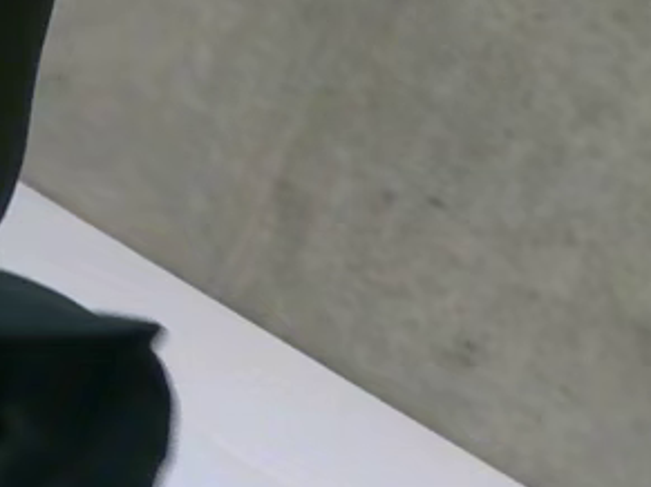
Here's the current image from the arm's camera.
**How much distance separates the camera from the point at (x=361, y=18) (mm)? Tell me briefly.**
The estimated depth of the point at (x=361, y=18) from the camera is 685 mm.

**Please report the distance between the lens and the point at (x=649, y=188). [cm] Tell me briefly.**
Measured from the camera, the point at (x=649, y=188) is 62.6 cm away.

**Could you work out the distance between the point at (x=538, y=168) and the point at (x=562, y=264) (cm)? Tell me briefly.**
The Euclidean distance from the point at (x=538, y=168) to the point at (x=562, y=264) measures 7.6 cm.

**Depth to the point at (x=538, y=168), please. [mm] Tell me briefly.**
The distance between the lens and the point at (x=538, y=168) is 655 mm.

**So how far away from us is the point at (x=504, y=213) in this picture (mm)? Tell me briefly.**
From where the picture was taken, the point at (x=504, y=213) is about 671 mm away.

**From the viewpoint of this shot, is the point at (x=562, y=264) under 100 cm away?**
Yep

